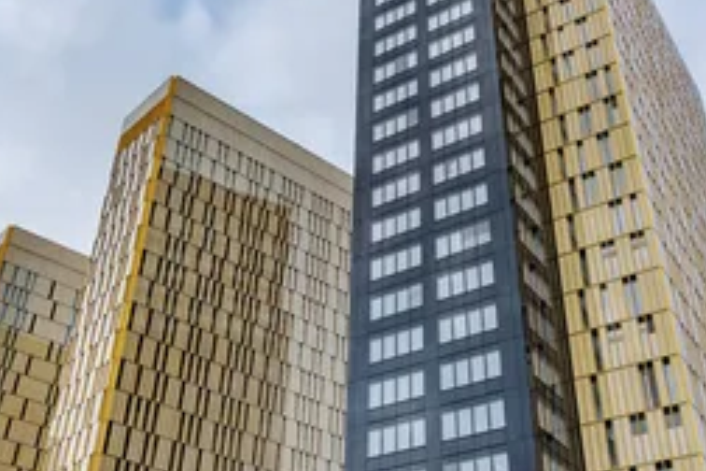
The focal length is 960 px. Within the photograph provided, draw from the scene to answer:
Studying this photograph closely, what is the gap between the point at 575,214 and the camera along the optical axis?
3001 inches

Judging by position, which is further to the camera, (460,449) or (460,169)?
(460,169)

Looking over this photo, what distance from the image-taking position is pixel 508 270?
228ft

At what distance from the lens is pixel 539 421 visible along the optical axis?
6375cm

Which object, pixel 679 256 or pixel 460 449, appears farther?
pixel 679 256

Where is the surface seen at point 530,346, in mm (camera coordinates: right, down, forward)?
(12522, 7816, 67105)

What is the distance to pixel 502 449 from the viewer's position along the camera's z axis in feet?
207

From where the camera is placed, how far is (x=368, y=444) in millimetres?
70267

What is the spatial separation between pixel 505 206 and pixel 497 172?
3401mm

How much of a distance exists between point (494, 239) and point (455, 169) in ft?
27.5

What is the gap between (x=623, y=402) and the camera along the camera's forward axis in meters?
66.6

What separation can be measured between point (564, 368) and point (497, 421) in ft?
28.0

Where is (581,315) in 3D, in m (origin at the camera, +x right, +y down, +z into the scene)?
(17.28, 6.10, 71.71)

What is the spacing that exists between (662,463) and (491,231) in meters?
20.5

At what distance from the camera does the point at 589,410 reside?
68.0 meters

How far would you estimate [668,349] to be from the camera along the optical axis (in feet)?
217

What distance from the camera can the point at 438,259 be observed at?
244ft

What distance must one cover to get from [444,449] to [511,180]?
21.4 meters

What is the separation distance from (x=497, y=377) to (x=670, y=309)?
13733mm

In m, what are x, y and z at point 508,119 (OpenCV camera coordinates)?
(12.81, -9.55, 77.72)
